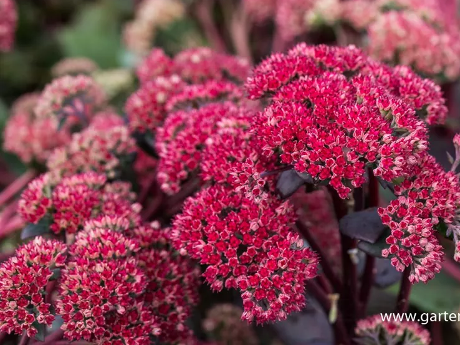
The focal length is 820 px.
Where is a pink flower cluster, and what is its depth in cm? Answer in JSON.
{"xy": [343, 119], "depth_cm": 35.2}
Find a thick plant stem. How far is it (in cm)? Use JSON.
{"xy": [346, 266], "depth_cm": 40.2}
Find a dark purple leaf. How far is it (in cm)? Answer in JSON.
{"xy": [363, 225], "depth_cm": 36.8}
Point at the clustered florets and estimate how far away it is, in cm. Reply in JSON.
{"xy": [247, 250], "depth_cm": 35.9}
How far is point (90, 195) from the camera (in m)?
0.411
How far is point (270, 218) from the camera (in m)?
0.361
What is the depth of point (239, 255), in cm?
36.3
